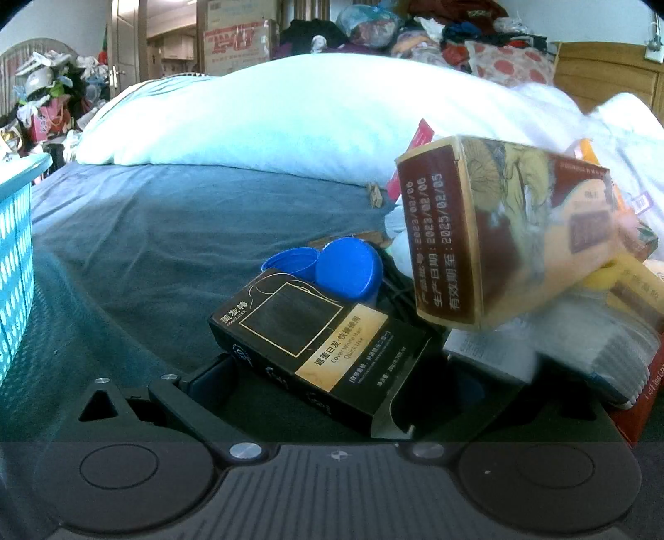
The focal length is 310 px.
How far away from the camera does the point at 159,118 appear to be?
1.505 ft

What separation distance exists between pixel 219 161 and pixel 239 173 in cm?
5.2

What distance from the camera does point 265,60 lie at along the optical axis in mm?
1329

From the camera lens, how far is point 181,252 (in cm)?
24.4

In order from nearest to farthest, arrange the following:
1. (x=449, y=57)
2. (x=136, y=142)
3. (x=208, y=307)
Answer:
(x=208, y=307), (x=136, y=142), (x=449, y=57)

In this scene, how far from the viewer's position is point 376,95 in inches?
14.18

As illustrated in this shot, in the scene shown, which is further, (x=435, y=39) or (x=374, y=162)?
(x=435, y=39)

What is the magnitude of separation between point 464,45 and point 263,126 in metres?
1.278

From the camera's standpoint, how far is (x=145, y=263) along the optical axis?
227 millimetres

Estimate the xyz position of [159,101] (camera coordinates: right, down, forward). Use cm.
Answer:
(-49.6, -51.7, 65.2)

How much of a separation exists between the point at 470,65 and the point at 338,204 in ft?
4.005

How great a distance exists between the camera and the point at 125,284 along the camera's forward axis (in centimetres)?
20.2

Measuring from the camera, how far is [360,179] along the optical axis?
1.247 ft

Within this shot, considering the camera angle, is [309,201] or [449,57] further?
[449,57]

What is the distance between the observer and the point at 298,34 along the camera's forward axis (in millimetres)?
1281

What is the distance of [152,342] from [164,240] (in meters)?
0.139

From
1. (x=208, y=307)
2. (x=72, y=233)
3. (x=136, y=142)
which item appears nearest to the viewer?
(x=208, y=307)

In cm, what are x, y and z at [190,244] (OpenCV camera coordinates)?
(-13.2, -3.8, 25.7)

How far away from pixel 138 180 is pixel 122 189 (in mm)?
43

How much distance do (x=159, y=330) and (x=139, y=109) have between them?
2.727 ft

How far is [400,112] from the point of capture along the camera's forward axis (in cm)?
35.2

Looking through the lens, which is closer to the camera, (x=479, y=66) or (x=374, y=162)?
(x=374, y=162)

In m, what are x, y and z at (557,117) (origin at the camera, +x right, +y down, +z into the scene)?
(0.315, -0.245, 0.318)
